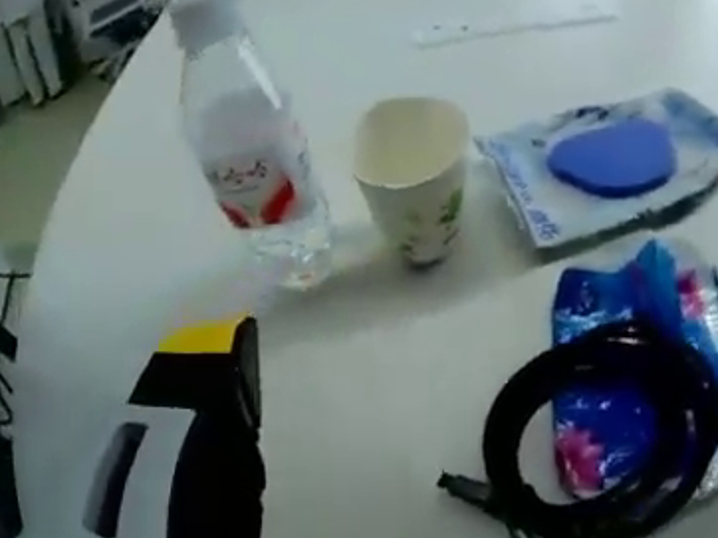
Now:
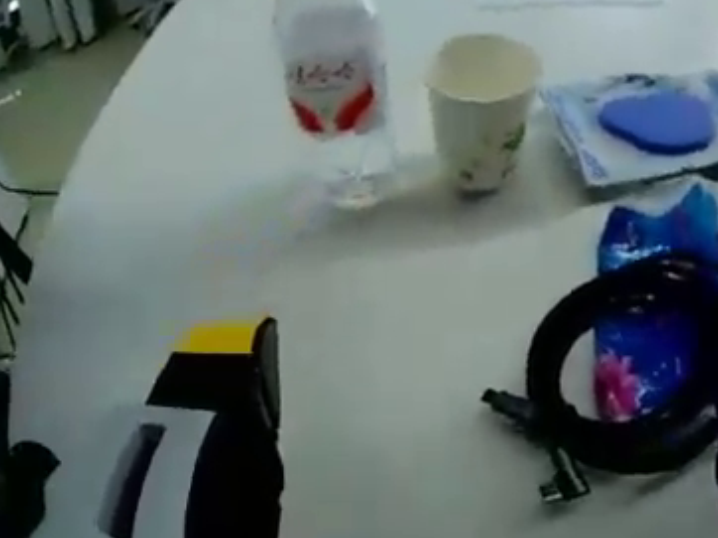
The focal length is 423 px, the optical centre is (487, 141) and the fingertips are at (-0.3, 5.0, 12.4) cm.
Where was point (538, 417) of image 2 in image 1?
[496, 497]
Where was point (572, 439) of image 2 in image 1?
[528, 522]
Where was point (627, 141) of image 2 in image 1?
[579, 188]
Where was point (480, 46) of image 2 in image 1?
[408, 110]
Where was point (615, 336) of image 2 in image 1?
[574, 405]
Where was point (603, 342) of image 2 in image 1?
[562, 414]
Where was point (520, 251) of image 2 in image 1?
[472, 320]
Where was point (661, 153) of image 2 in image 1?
[616, 197]
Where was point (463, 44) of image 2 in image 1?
[390, 109]
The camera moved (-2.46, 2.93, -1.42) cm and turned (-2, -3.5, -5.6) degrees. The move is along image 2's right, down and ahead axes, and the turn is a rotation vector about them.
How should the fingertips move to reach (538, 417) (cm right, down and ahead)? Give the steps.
Same point in image 1: (496, 497)
Lens distortion: too large to triangulate
Estimated depth ≈ 14.8 cm
Right of the camera ≈ 2.2 cm
Down from the camera ≈ 11.5 cm
Offset = (right, down, depth) - fingertips = (2.2, 11.5, 14.8) - (-0.3, 5.0, 12.4) = (2.5, 6.5, 2.4) cm
Between the fingers? no
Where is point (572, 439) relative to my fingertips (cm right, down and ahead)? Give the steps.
Same point in image 1: (528, 522)
Lens distortion: too large to triangulate
Estimated depth ≈ 13.6 cm
Right of the camera ≈ 3.4 cm
Down from the camera ≈ 12.0 cm
Offset = (right, down, depth) - fingertips = (3.4, 12.0, 13.6) - (-0.3, 5.0, 12.4) = (3.7, 7.0, 1.2) cm
Between the fingers? no
